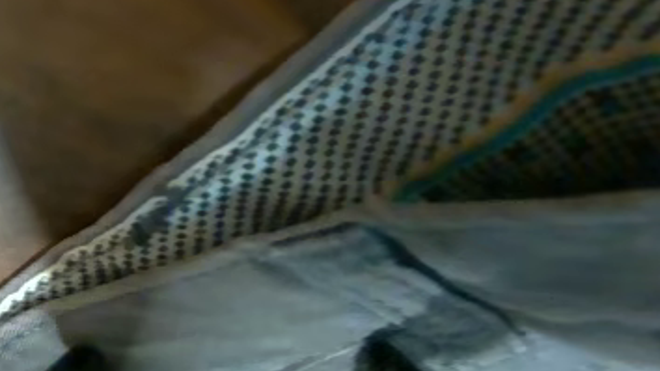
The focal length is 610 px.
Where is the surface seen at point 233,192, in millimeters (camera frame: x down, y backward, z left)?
(1, -67, 11)

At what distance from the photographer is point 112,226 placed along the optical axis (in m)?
0.068

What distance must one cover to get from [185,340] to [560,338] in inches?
2.14

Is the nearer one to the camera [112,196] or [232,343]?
[112,196]

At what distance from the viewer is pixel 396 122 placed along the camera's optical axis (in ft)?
0.208

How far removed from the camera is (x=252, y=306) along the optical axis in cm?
8.2

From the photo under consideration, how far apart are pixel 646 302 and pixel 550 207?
2.5cm

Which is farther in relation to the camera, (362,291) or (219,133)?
(362,291)

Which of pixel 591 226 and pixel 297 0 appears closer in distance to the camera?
pixel 297 0

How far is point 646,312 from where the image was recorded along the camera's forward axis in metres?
0.089

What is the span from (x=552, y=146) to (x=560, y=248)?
0.016 meters

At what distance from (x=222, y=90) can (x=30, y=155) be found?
2.3cm

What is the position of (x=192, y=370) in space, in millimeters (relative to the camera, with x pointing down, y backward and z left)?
(28, -91, 21)

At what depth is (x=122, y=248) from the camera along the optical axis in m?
0.071

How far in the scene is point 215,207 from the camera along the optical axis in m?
0.068

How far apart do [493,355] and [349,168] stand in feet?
0.152

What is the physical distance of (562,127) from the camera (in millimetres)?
67

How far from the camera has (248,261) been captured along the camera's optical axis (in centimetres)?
7.5

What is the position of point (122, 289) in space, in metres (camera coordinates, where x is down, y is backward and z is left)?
(0.014, -0.076, 0.027)

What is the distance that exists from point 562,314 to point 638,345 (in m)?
0.016

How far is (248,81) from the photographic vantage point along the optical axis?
5.8 centimetres
